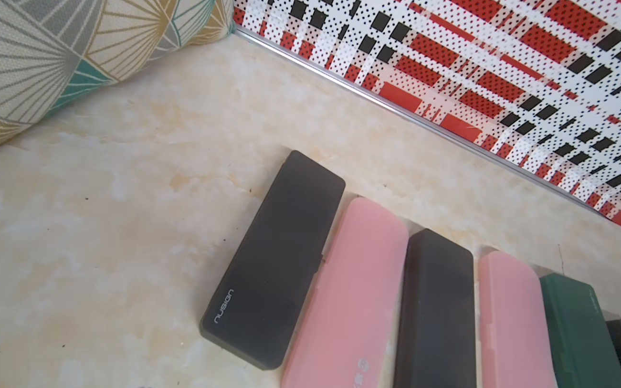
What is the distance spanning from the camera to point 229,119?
1.180ft

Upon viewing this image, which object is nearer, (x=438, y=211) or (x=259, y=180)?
(x=259, y=180)

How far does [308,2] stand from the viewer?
1.517 feet

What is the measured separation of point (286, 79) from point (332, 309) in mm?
285

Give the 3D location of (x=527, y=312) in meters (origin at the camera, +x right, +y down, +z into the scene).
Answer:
(0.233, 0.123, 0.369)

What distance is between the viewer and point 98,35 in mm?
226

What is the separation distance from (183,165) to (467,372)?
316mm

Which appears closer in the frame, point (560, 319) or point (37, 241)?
point (37, 241)

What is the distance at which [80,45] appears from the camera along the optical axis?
0.220 metres

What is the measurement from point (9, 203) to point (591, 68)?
662mm

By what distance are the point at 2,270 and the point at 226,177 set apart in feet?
0.624

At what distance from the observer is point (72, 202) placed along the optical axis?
0.806 ft

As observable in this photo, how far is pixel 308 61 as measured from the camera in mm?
503

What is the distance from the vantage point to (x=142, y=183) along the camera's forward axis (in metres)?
0.279

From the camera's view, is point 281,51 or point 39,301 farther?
point 281,51

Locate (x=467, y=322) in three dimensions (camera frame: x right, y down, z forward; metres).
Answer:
(0.148, 0.117, 0.318)

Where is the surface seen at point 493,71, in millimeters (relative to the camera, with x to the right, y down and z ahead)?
(252, -157, 499)

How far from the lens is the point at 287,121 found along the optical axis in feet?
1.296

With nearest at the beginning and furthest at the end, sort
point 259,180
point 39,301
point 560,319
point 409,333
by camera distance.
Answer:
point 39,301, point 409,333, point 259,180, point 560,319

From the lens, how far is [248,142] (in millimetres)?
354

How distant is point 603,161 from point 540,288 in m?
0.305

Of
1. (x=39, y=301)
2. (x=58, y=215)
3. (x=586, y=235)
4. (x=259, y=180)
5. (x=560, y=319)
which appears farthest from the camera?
(x=586, y=235)

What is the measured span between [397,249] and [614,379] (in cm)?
26.3
